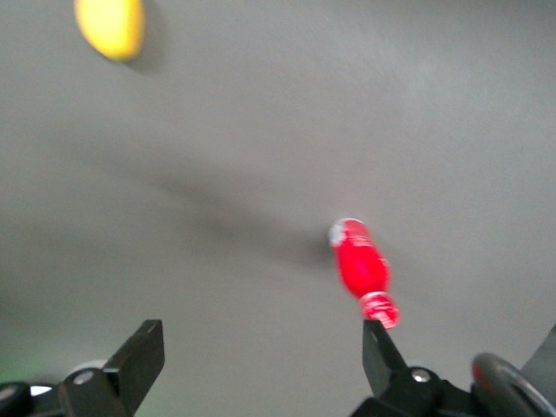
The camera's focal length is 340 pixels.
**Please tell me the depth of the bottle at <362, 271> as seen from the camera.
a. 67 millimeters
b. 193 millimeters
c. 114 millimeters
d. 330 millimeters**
d

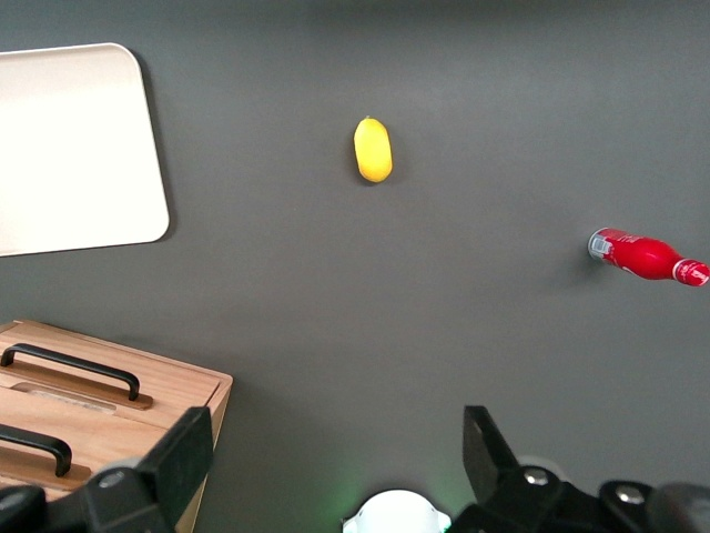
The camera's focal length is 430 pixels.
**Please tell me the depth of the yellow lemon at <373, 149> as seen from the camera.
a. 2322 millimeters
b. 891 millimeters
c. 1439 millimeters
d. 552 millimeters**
d

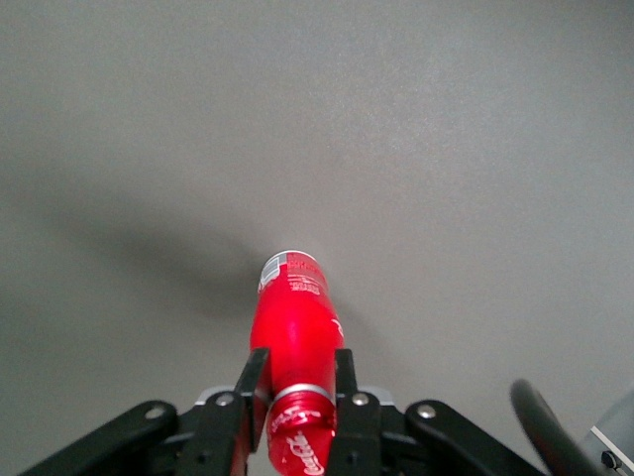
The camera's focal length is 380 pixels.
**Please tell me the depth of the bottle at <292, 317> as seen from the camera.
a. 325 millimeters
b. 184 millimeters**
b

